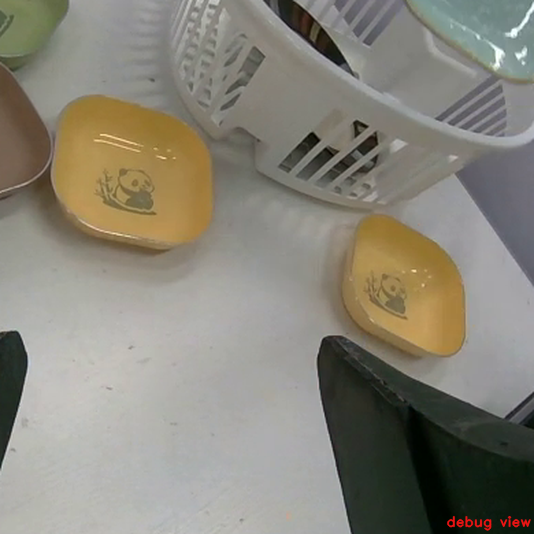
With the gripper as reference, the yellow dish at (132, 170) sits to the left.
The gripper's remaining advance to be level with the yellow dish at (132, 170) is 316 millimeters.
